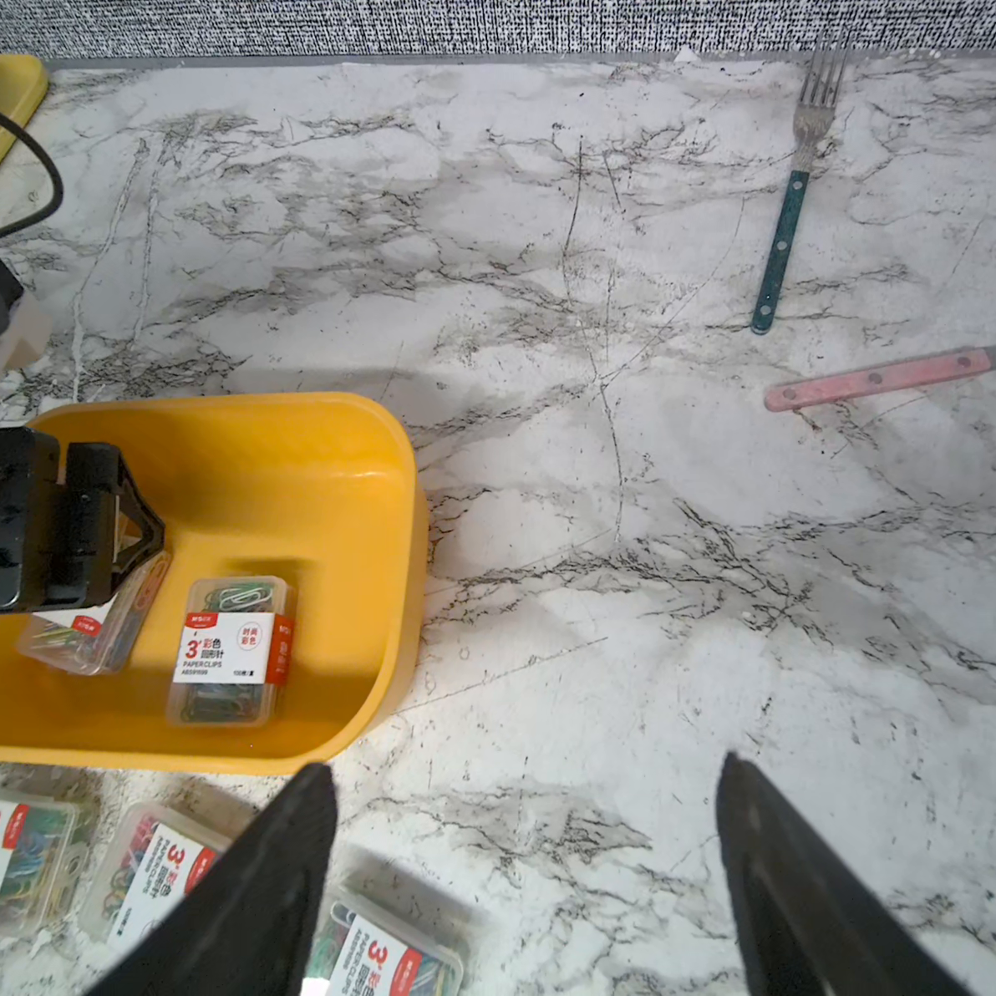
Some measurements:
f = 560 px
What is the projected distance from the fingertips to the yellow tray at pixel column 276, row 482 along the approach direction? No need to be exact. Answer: Estimated 24 cm.
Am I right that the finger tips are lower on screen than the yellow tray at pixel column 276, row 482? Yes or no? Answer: Yes.
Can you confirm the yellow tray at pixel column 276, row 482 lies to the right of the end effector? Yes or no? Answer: no
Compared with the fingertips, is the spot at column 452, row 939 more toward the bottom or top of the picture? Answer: The spot at column 452, row 939 is nearer the bottom of the picture than the fingertips.
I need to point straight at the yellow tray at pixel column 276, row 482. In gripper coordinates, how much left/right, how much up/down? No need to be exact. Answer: Move 16 cm left and 7 cm down.
